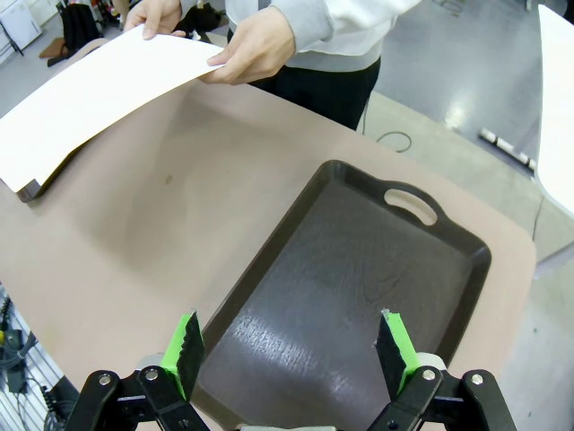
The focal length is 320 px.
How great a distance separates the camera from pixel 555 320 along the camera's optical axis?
1191 millimetres

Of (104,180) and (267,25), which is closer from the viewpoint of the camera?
(267,25)

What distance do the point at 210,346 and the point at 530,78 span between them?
277.5 cm

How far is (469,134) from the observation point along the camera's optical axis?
1636 millimetres

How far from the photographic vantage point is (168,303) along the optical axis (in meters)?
0.42

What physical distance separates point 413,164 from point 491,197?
4.284 feet

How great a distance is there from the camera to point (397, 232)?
17.69 inches

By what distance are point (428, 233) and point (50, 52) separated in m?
3.40

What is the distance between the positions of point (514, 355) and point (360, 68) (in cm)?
139.9

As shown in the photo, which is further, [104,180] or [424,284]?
[104,180]

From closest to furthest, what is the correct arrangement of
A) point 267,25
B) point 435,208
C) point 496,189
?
point 267,25 < point 435,208 < point 496,189

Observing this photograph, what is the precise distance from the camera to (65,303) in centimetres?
42.6

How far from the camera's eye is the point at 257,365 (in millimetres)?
385

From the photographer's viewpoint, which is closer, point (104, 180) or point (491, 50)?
point (104, 180)

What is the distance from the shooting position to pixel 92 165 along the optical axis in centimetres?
52.6

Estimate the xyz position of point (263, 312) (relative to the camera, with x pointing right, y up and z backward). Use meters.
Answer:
(-0.032, -0.117, -0.412)

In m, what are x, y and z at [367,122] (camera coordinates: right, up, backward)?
(0.429, 0.538, -1.666)

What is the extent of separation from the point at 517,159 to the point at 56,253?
2110 millimetres

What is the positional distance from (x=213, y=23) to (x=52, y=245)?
219.2 centimetres

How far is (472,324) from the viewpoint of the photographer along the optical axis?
397 millimetres

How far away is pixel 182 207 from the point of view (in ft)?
1.58

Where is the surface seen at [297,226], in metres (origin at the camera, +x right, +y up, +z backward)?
(0.014, -0.006, -0.458)

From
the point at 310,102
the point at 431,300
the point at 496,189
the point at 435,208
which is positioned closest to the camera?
the point at 431,300
